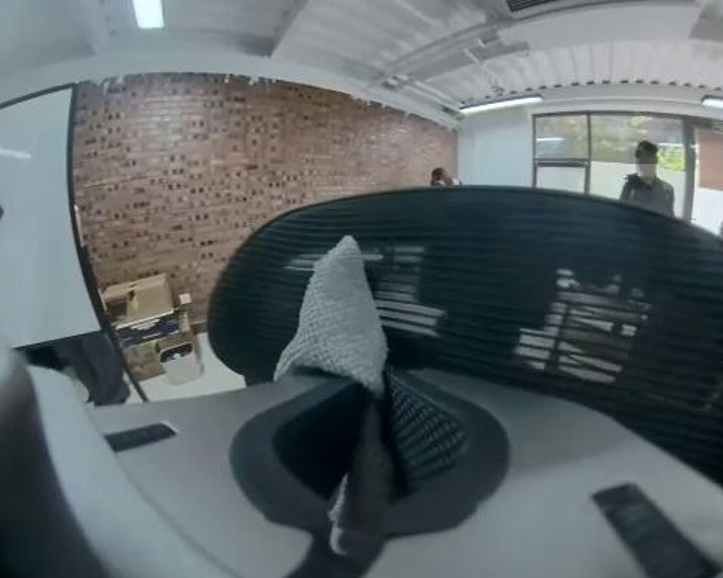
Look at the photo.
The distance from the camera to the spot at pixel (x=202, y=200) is 1668 millimetres.
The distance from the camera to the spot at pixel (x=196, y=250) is 1773 millimetres.
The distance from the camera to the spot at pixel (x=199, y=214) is 1689 millimetres.
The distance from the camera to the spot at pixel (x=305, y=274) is 117 millimetres.
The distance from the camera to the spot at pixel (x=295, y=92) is 1759 millimetres.
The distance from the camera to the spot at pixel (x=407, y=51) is 1619 millimetres.
